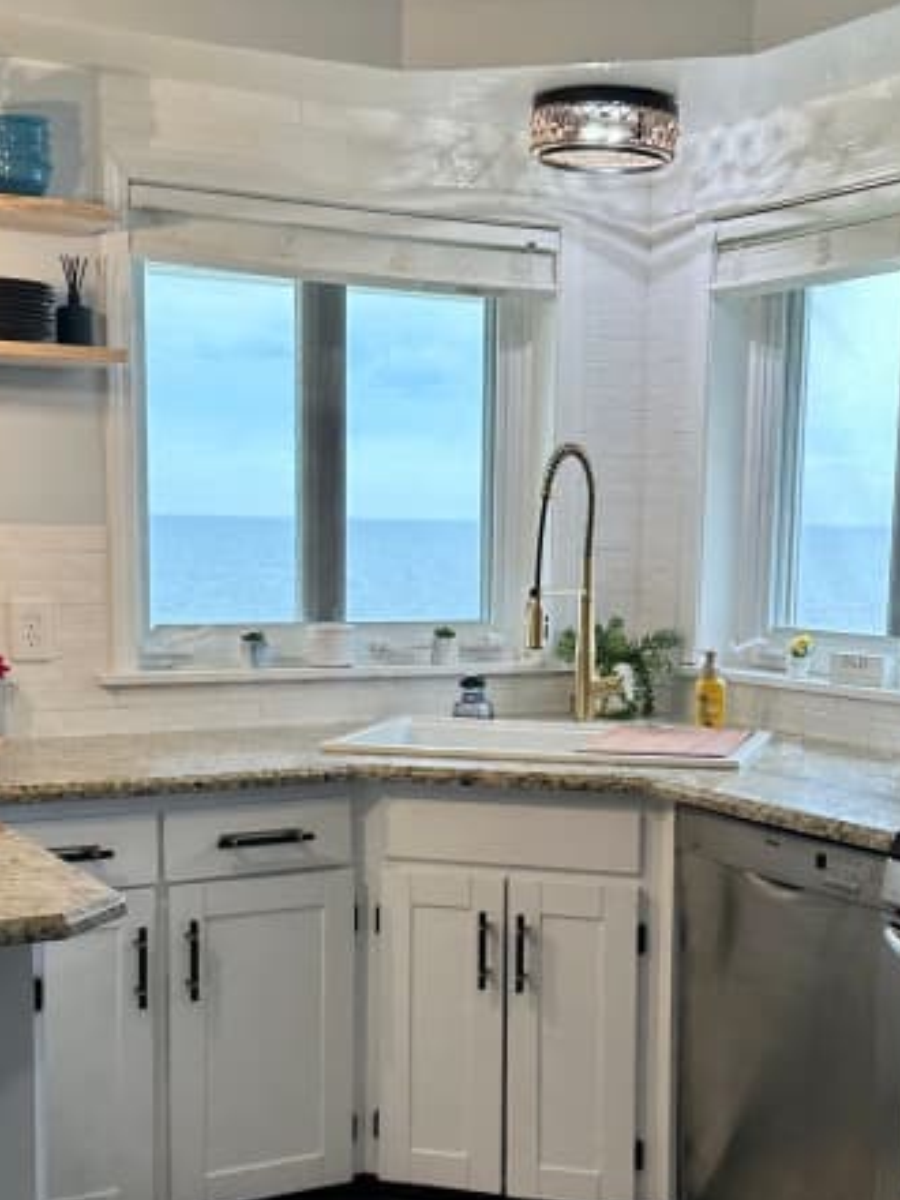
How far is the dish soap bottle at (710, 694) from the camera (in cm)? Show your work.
Edges: (712, 649), (712, 730)
Real size: about 19.1 cm
Size in pixels = 730 - 649 = 81 px
Focal length: about 1720 px
Distance = focal length * real size / size in pixels = 1720 * 19.1 / 81 = 405.6 cm
